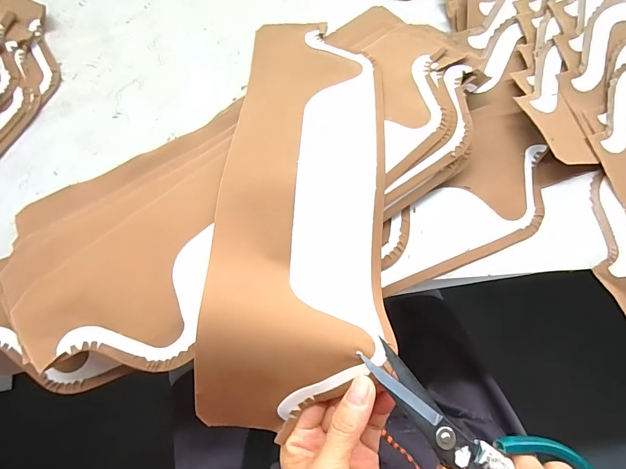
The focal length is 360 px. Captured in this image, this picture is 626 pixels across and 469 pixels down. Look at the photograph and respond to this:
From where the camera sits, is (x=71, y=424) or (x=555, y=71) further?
(x=71, y=424)

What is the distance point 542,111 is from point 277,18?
0.919 ft

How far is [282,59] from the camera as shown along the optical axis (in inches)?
13.73

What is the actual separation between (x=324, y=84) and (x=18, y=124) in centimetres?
29.4

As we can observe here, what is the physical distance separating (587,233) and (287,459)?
297 mm

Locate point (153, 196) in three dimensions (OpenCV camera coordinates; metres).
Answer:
(-0.134, -0.032, 0.300)

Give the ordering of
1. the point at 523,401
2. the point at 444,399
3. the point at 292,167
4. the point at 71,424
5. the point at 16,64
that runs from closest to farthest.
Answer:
the point at 292,167 → the point at 16,64 → the point at 444,399 → the point at 71,424 → the point at 523,401

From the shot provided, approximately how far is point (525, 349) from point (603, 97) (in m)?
1.31

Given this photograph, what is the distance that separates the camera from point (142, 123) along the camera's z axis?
0.35 metres

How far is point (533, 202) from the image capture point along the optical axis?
0.30 m

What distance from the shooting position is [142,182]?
312 mm

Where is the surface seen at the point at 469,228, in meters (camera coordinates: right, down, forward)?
(0.129, -0.005, 0.295)

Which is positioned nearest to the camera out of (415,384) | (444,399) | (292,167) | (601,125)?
(415,384)

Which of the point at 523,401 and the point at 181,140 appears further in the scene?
the point at 523,401

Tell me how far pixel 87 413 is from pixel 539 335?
1559 millimetres

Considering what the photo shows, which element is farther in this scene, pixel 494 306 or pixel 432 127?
pixel 494 306

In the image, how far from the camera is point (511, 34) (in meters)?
0.35

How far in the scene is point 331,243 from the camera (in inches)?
10.74

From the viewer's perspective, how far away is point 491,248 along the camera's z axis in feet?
0.96

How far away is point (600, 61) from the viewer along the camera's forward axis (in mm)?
340

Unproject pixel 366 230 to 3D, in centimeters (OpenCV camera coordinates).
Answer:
(4.1, -0.3, 27.7)

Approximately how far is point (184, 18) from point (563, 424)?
1.63m

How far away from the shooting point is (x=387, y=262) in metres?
0.29
